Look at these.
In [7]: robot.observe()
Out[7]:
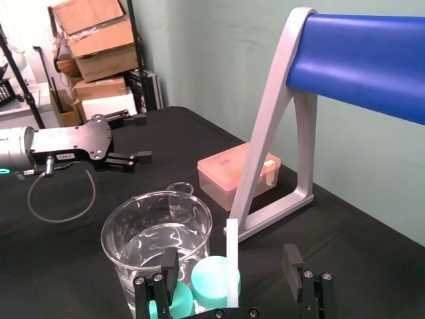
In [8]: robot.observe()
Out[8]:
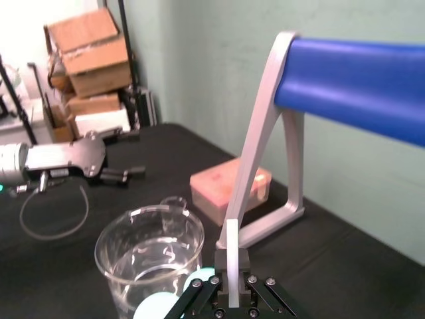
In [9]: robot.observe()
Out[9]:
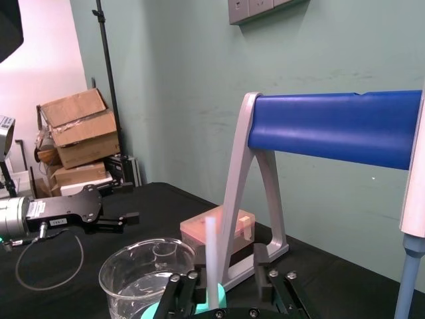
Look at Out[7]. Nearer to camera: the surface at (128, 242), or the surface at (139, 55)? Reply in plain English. Measured from the camera, the closer of the surface at (128, 242) and the surface at (139, 55) is the surface at (128, 242).
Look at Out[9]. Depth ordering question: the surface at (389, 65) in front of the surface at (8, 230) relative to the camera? No.
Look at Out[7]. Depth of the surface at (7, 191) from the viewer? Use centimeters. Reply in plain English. The surface at (7, 191) lies at roughly 47.3 cm from the camera.
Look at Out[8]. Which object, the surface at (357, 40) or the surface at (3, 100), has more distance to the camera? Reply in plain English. From the camera's viewpoint, the farther of the surface at (357, 40) and the surface at (3, 100) is the surface at (3, 100).
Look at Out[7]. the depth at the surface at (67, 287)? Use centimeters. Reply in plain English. From the lens, the surface at (67, 287) is about 30.8 cm away.
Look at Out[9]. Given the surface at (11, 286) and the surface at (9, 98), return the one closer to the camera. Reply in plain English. When the surface at (11, 286) and the surface at (9, 98) are compared by distance to the camera, the closer is the surface at (11, 286).
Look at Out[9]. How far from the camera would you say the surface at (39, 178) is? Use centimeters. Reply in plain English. The camera sees the surface at (39, 178) at a depth of 225.5 cm.
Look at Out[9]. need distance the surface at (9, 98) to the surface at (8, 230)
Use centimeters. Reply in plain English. The distance of the surface at (9, 98) from the surface at (8, 230) is about 227.8 cm.
